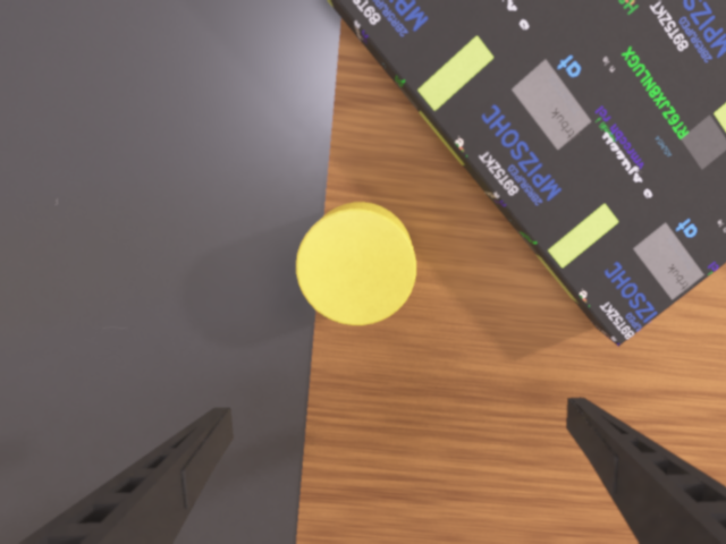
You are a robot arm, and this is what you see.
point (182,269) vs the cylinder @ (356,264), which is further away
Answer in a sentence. The more distant is point (182,269).
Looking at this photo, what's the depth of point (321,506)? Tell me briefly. Depth: 20.5 cm.
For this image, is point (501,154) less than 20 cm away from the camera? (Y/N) Y
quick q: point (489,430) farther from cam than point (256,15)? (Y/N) Y
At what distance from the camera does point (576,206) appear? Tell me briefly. Looks like 15.1 cm.
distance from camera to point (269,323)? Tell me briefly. Maybe 18.8 cm.
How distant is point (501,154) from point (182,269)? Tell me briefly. approx 12.1 cm
